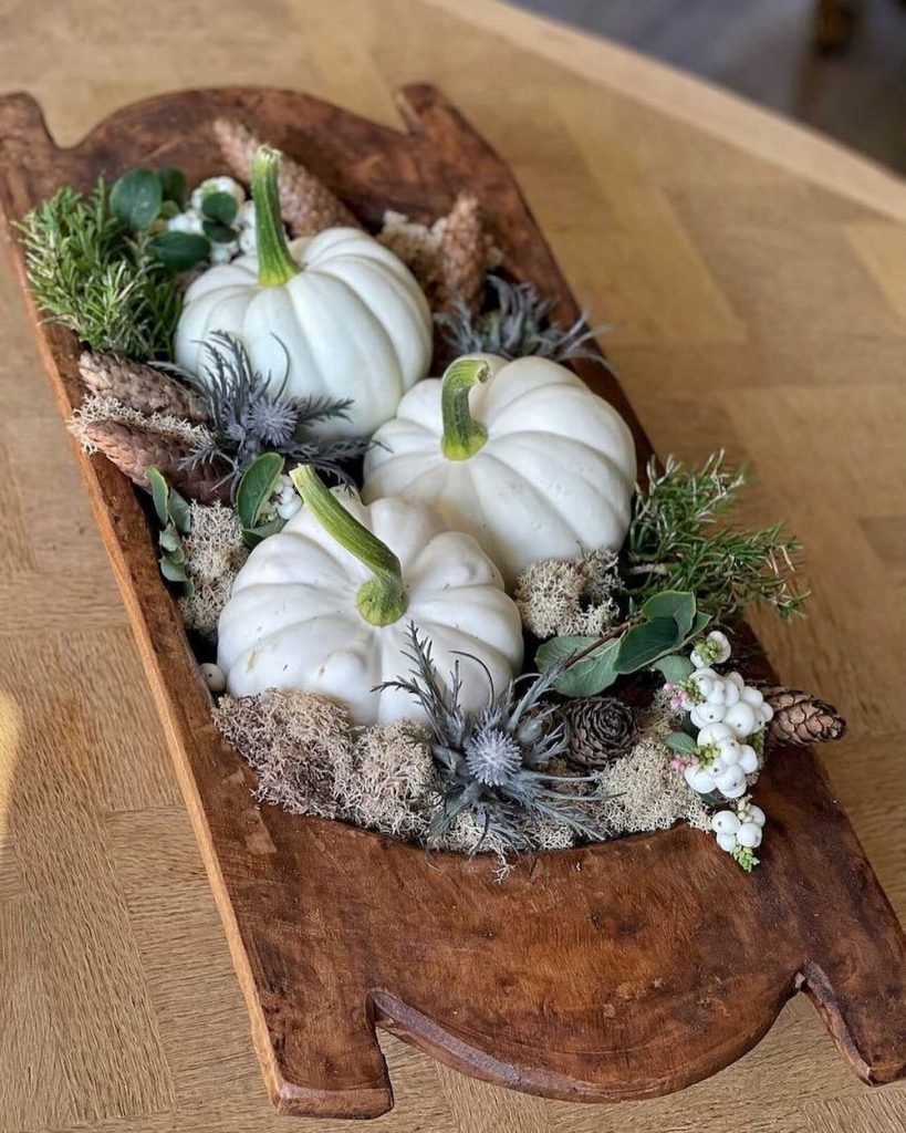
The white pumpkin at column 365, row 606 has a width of 11.4 centimetres.
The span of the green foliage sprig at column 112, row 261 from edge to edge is 8.1 centimetres.
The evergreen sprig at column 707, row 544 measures 7.3 centimetres across.
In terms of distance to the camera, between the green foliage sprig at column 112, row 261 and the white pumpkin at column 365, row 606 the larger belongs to the green foliage sprig.
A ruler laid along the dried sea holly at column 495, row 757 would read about 10.6 centimetres.
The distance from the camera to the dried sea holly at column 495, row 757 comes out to 92.1 centimetres.
